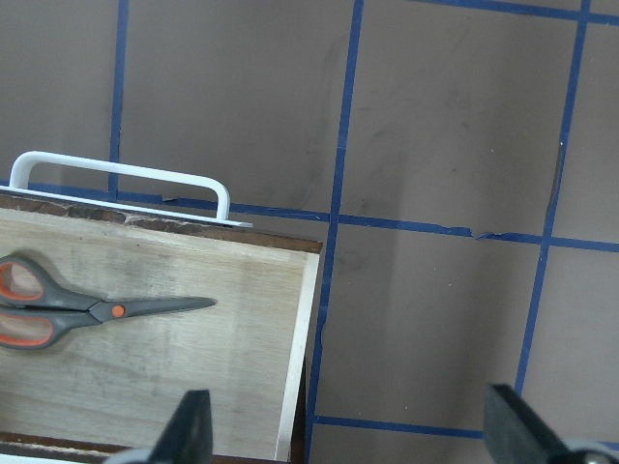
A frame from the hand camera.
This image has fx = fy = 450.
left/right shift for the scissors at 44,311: 23 centimetres to the left
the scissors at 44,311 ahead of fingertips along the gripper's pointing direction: 20 centimetres
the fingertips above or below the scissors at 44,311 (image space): below
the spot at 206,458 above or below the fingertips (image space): below
